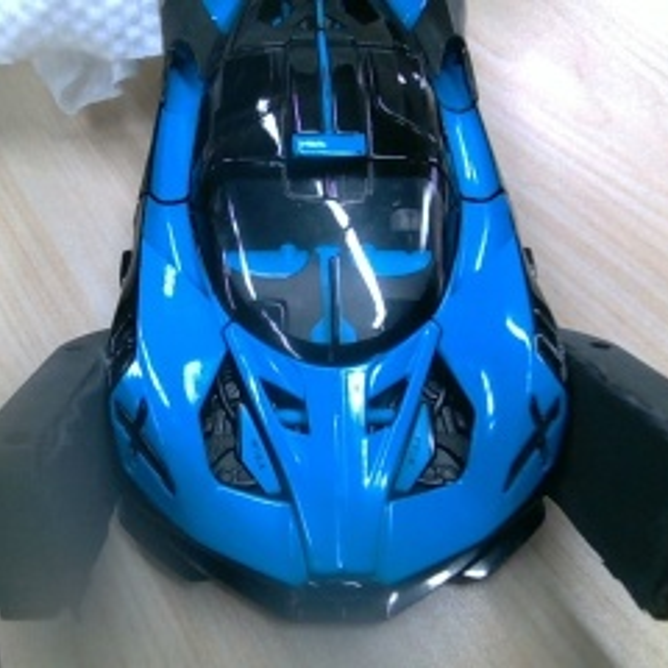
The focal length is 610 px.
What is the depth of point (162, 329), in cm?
8.0
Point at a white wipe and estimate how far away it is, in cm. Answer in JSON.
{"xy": [84, 37], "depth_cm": 12.6}
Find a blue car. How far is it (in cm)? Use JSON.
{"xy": [338, 366], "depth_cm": 7.8}
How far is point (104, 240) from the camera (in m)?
0.13
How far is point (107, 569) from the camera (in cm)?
9.6
